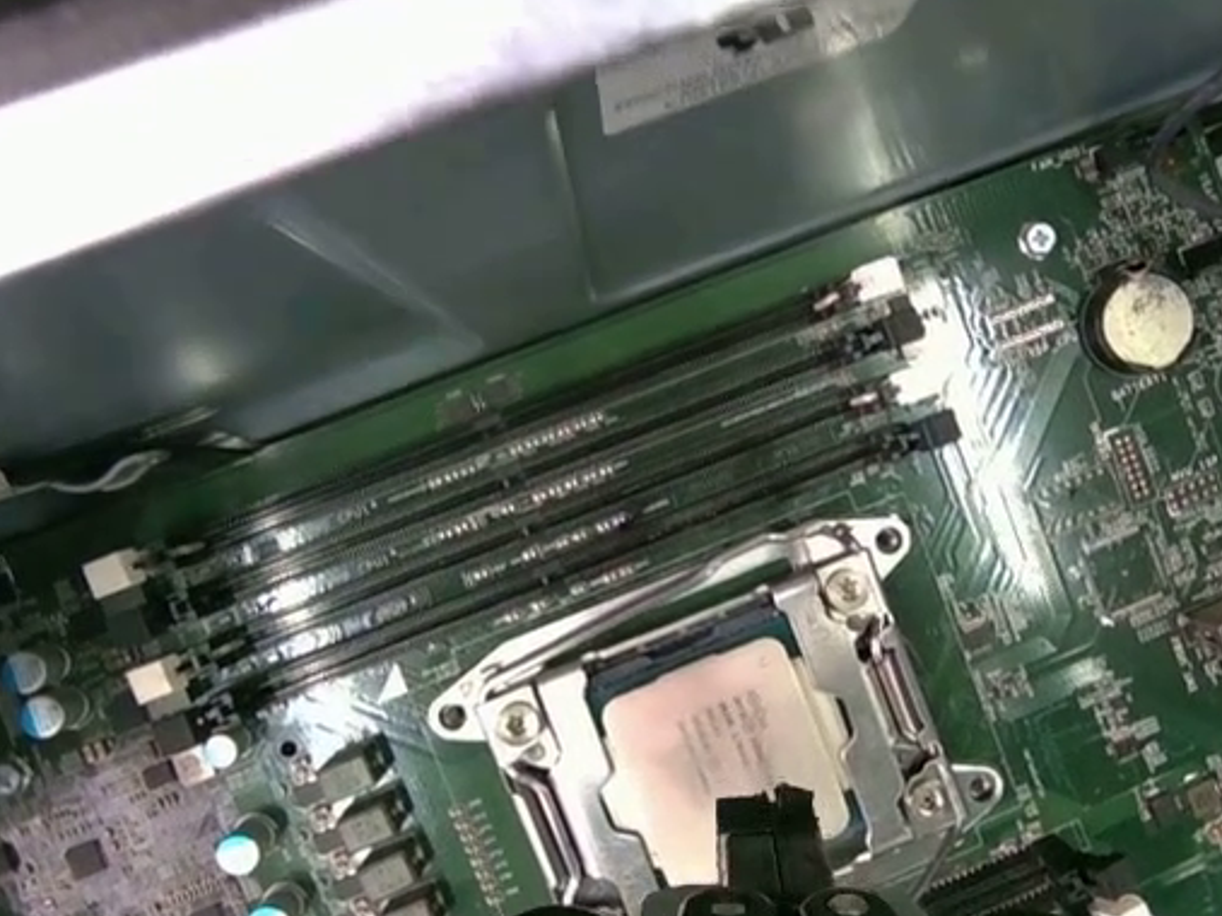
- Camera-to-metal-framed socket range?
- About 0.185 m
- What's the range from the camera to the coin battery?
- About 0.195 m
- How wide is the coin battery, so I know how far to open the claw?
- About 0.023 m
